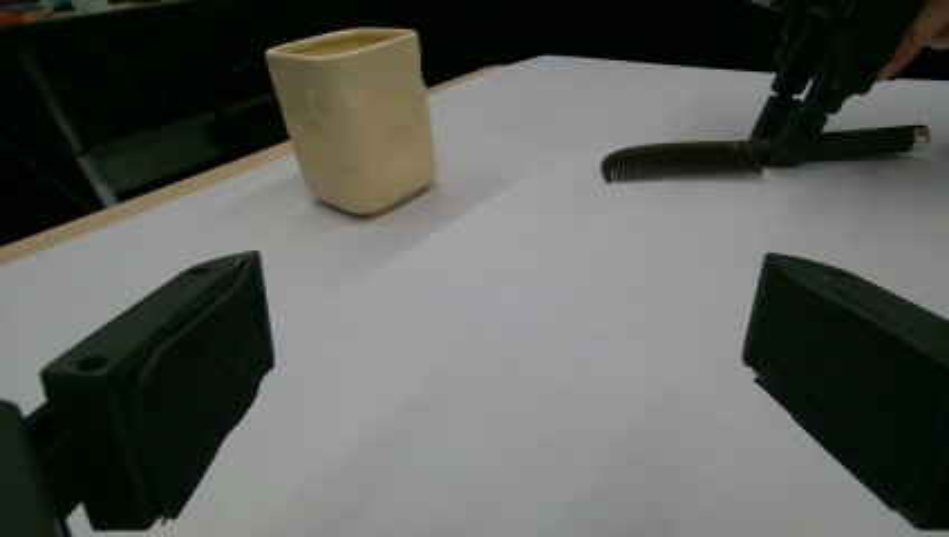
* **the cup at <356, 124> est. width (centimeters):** 10
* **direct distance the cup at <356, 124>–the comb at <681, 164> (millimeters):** 239
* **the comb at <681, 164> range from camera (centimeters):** 37
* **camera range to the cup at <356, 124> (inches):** 12
